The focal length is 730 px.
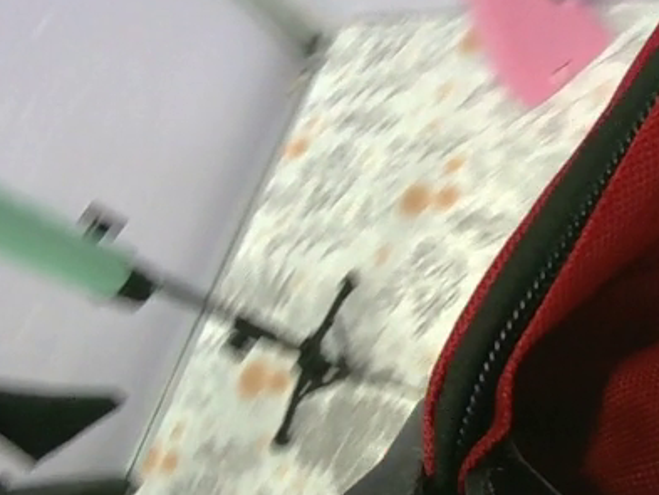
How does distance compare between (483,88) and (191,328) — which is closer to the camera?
(483,88)

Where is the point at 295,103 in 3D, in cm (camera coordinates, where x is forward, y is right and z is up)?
(99.5, -3.9, 18.7)

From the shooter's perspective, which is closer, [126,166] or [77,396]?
[77,396]

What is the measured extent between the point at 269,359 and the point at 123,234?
0.848ft

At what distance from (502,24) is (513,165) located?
0.13m

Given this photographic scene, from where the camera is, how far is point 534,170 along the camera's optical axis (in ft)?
2.27

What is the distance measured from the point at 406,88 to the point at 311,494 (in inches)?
18.42

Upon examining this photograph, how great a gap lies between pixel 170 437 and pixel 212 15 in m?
0.53

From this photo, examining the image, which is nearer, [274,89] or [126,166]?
[126,166]

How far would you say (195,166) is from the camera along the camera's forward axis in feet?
3.27

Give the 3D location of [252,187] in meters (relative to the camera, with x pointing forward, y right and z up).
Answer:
(0.980, -0.094, 0.076)

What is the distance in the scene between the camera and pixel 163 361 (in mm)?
993

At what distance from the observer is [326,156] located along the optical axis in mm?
904

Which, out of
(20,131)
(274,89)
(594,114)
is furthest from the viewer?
(274,89)

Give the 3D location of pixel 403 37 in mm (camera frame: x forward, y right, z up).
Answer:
(910, 94, 255)

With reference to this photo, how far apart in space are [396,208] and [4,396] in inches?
16.68

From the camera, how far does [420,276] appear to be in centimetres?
72.7

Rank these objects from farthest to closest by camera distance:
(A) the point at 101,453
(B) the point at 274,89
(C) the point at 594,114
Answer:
1. (B) the point at 274,89
2. (A) the point at 101,453
3. (C) the point at 594,114

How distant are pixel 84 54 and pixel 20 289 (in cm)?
26.9

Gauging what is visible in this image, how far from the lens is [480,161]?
74.1cm

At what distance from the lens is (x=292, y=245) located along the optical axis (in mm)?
872

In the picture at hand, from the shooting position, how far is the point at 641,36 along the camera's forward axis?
678 millimetres

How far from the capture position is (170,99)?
0.96m
